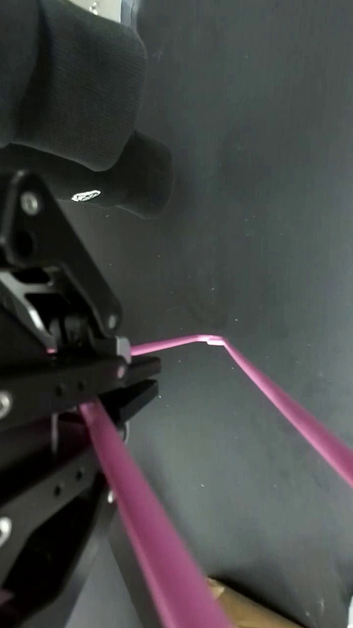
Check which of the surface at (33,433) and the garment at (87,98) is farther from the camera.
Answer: the garment at (87,98)
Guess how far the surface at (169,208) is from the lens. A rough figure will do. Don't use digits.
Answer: forty-four centimetres
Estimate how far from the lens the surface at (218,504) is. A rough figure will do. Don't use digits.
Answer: forty-four centimetres
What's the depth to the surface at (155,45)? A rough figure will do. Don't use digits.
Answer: forty-three centimetres
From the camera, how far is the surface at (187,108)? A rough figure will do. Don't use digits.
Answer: forty-two centimetres
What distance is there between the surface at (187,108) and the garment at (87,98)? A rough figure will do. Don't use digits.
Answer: twenty-seven centimetres
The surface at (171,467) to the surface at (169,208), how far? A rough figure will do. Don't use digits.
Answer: thirty-three centimetres
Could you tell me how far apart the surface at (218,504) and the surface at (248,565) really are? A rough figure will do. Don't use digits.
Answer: seven centimetres
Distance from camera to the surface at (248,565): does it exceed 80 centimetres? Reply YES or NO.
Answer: NO
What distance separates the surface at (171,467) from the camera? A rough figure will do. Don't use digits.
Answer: forty-seven centimetres
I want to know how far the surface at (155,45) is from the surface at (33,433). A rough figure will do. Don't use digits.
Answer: forty-nine centimetres
